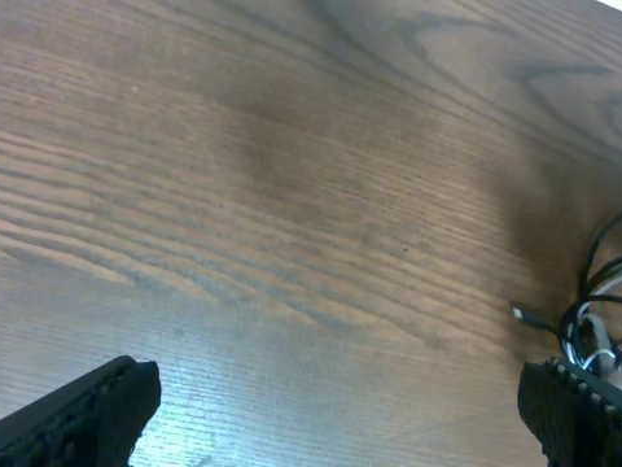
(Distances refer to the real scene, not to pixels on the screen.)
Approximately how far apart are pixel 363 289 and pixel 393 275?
27 millimetres

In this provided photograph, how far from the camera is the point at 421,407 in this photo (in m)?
0.323

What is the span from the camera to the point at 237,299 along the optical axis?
0.311 m

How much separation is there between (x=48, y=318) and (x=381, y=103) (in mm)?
288

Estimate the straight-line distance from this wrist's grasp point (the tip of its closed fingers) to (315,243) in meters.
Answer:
0.229

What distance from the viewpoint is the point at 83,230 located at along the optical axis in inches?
11.79

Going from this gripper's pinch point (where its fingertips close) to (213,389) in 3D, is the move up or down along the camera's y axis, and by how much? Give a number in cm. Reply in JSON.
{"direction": "down", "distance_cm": 7.7}

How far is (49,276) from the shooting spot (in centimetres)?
29.4

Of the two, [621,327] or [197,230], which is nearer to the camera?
[197,230]

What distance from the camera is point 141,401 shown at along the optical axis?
0.298 ft

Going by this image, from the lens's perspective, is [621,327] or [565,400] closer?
[565,400]

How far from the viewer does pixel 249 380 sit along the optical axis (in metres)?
0.307

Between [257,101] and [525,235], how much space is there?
249mm

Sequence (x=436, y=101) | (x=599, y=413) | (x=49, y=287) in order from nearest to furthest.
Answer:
(x=599, y=413) → (x=49, y=287) → (x=436, y=101)

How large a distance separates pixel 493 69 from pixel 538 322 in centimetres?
22.3

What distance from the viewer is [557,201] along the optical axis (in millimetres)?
357

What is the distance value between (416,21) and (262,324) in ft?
0.918

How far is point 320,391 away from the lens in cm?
31.3

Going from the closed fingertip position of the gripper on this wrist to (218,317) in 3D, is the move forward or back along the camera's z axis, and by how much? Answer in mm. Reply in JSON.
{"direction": "forward", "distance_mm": 213}

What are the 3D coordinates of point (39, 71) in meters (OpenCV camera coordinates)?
(-0.188, -0.112, 0.305)

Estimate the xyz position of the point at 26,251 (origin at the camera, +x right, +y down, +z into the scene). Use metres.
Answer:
(-0.189, 0.012, 0.293)

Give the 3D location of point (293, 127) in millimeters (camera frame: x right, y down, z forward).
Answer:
(-13, -82, 328)

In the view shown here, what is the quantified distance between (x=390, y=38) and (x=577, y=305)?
0.914 ft

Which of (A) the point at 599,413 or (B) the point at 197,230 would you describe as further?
(B) the point at 197,230

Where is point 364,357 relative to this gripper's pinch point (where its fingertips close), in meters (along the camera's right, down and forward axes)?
(0.036, 0.061, 0.225)

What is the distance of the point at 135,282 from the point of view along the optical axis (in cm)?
30.2

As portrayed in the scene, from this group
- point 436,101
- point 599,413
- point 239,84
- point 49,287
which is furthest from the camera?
point 436,101
